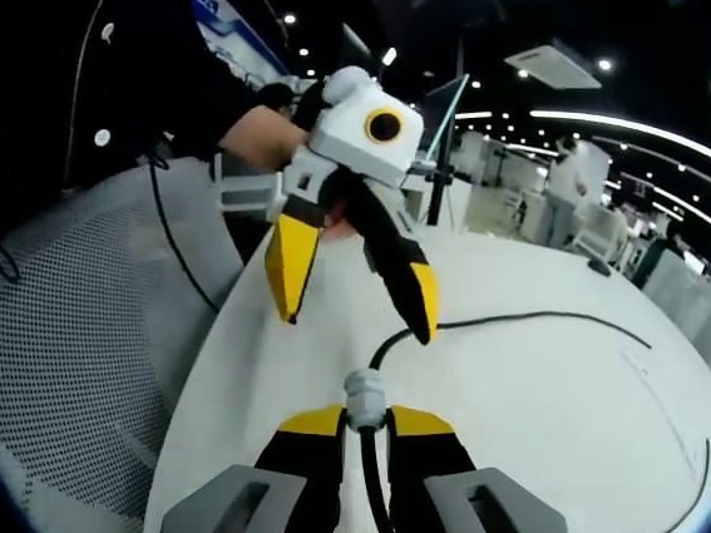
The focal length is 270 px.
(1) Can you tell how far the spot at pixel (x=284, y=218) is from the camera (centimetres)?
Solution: about 14.3 cm
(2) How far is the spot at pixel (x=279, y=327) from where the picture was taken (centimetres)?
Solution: about 24.5 cm
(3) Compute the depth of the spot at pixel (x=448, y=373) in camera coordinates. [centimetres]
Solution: about 21.7 cm
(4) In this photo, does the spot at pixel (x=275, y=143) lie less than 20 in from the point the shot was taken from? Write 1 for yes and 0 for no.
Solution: 1
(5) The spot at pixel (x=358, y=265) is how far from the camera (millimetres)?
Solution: about 390 mm
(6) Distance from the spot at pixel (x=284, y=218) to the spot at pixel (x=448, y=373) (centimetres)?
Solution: about 19.0 cm
